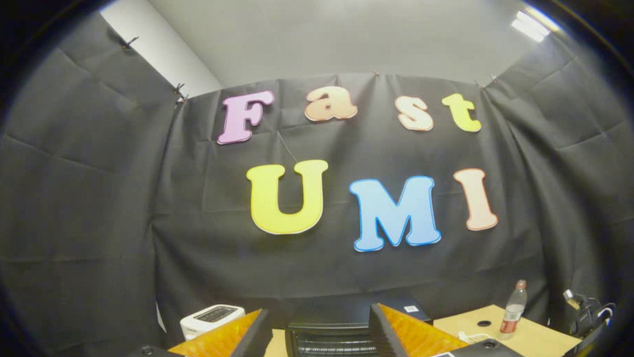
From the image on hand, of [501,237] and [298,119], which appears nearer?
[501,237]

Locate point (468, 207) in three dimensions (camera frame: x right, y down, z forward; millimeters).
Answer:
(687, 121, 823)

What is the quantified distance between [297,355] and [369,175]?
2.677 feet

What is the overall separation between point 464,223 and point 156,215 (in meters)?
1.467

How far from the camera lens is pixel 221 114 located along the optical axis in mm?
1180

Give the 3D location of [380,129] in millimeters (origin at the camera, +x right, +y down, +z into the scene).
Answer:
(308, -277, 1037)

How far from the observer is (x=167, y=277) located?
779 millimetres

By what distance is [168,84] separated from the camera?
3.678ft

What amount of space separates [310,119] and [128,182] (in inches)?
37.81

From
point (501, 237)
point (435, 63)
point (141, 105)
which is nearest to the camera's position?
point (501, 237)

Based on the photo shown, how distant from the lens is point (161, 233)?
86.1 centimetres

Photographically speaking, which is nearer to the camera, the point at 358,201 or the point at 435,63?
the point at 358,201

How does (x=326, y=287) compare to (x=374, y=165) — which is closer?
(x=326, y=287)

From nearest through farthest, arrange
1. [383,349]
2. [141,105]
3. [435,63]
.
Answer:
1. [383,349]
2. [141,105]
3. [435,63]

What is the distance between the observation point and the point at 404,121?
3.421 ft

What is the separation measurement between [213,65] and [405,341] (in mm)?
3164

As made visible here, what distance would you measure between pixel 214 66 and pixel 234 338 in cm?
312.6

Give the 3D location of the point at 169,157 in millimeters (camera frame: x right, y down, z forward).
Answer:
(-818, -164, 1045)

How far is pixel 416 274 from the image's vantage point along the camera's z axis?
29.12 inches

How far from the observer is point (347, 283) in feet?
2.501

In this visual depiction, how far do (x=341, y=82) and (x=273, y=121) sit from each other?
0.483m

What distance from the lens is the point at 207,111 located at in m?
1.191

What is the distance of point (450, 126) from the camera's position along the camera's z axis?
1.024 meters
